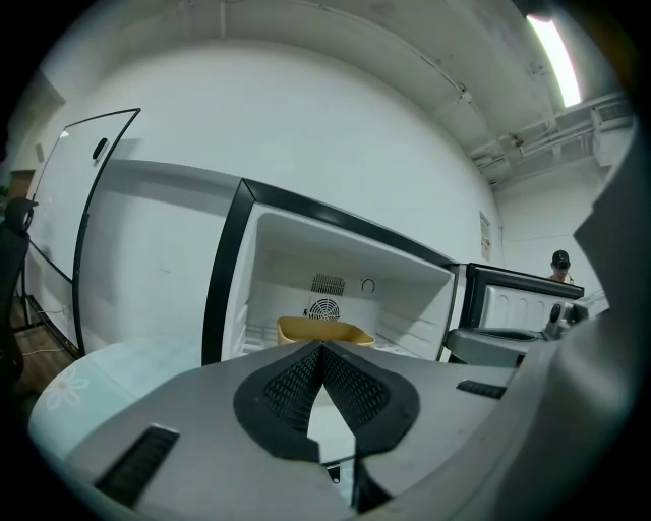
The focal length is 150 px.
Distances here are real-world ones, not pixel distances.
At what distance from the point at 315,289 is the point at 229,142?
78.5cm

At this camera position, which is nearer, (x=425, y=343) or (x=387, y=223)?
(x=425, y=343)

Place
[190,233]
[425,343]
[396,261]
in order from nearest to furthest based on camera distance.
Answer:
[396,261]
[425,343]
[190,233]

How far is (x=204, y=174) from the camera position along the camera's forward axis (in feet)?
1.817

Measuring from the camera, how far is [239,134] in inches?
22.29

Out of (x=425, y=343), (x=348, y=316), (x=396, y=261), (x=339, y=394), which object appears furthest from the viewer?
(x=348, y=316)

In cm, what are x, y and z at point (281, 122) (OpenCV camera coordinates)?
(-23.2, -72.7, 63.0)

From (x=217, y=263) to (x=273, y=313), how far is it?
0.796 feet

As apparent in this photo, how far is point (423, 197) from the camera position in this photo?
35.96 inches

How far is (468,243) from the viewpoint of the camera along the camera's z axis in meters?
1.112

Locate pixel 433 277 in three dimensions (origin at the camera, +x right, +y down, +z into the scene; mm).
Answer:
(220, 34, 274)

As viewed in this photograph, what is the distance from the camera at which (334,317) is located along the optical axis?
1.265 ft

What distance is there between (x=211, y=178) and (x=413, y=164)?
1.257 meters

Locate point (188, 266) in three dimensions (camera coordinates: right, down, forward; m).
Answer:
(-0.672, 0.027, 0.609)

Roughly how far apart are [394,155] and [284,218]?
42.37 inches

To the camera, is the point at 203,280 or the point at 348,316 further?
the point at 203,280

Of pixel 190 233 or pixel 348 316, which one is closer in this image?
pixel 348 316

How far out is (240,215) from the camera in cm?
13.7

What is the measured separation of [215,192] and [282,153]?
1.300ft

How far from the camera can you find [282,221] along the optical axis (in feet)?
0.523

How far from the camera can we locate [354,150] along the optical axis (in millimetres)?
754

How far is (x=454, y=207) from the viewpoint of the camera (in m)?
1.052

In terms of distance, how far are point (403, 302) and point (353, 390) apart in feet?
1.164
